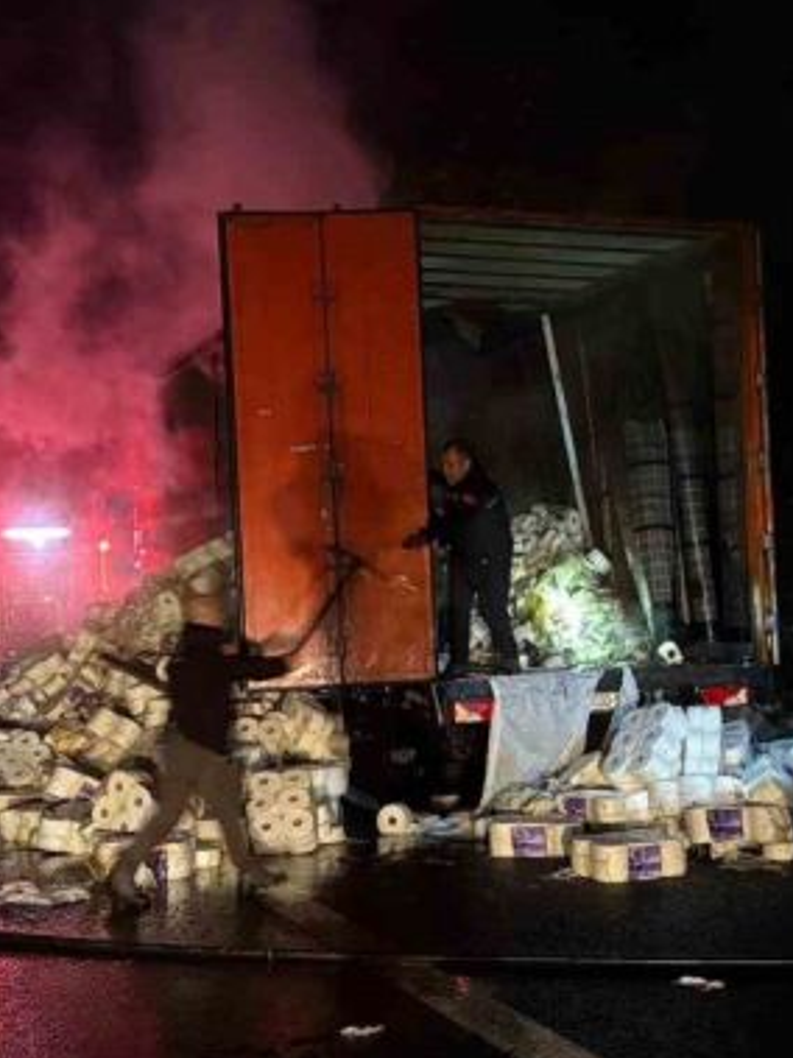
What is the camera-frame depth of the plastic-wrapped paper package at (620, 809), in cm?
810.2
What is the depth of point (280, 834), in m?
8.07
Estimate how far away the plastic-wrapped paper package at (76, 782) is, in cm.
895.3
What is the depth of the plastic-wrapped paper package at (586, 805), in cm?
814.1
